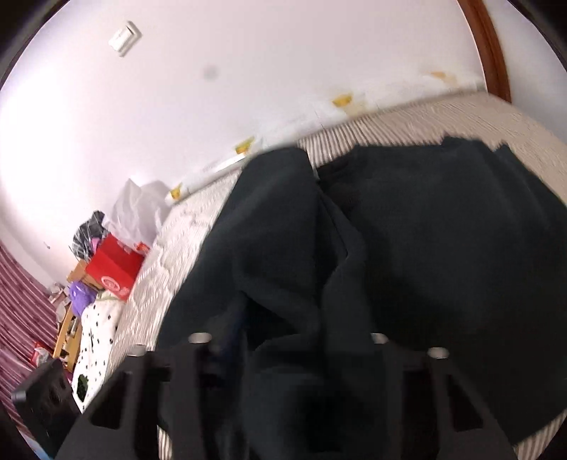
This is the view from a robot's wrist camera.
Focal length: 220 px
Locate the white plastic bag with one point. Write absent for anything that's not in the picture.
(138, 208)

